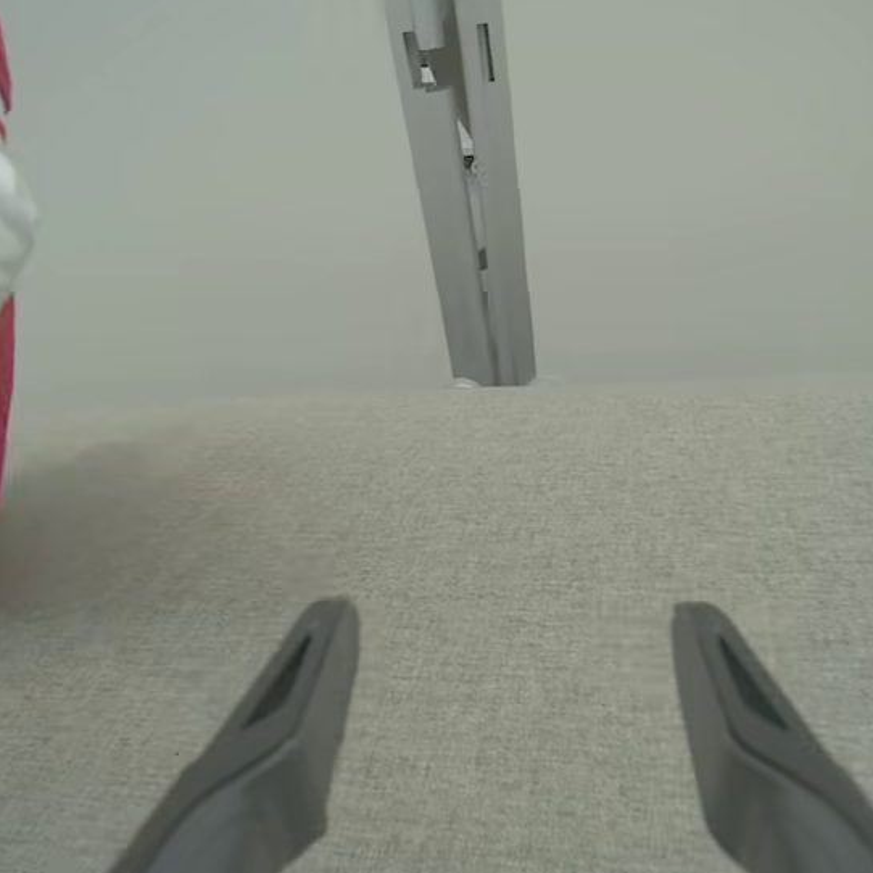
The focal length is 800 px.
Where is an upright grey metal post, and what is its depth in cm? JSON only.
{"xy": [463, 194], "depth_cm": 60.8}
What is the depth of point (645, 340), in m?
0.651
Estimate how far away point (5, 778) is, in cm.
21.2
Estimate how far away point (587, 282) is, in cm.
63.0
